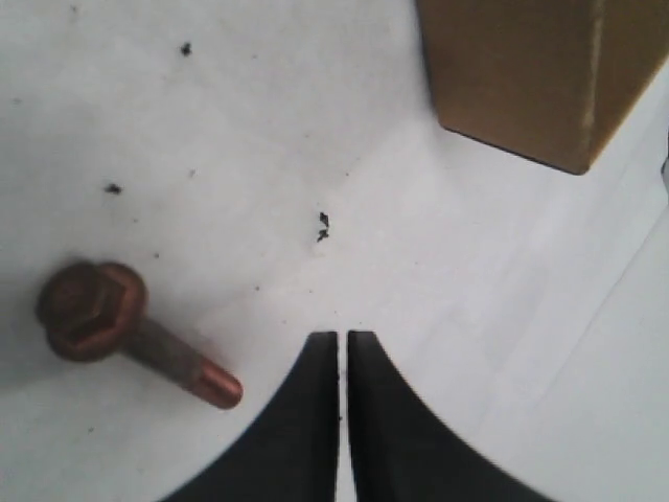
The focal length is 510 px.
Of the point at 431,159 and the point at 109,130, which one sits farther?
the point at 431,159

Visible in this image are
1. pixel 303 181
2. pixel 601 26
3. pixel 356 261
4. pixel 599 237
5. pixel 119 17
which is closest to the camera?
pixel 119 17

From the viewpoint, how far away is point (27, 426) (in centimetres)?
10.9

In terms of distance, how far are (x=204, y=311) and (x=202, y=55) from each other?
0.064m

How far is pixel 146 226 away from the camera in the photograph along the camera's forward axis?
11.0 centimetres

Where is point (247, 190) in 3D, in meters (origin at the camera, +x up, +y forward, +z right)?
(0.009, 0.127, -0.022)

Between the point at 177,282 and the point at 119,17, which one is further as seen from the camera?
the point at 177,282

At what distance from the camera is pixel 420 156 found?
181 millimetres

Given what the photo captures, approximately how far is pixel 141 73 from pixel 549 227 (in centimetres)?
30.3

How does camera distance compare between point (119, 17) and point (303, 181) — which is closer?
point (119, 17)

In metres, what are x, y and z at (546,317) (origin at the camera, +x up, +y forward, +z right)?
(-0.077, 0.452, 0.183)

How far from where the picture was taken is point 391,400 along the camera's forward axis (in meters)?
0.085

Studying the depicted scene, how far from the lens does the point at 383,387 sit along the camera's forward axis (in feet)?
0.291

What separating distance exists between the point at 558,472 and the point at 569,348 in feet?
0.447

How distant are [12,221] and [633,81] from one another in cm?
17.1

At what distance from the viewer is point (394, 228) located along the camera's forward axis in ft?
0.622

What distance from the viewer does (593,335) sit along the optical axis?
621 mm

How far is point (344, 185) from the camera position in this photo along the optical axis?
155mm

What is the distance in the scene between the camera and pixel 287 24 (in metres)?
0.115

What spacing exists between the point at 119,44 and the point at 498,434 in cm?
52.3

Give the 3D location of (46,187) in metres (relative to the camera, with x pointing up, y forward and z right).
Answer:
(0.007, 0.091, -0.050)

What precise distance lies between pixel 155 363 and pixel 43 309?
0.114 ft

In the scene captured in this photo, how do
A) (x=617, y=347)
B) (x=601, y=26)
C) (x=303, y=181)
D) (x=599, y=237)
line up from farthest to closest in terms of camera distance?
1. (x=617, y=347)
2. (x=599, y=237)
3. (x=303, y=181)
4. (x=601, y=26)
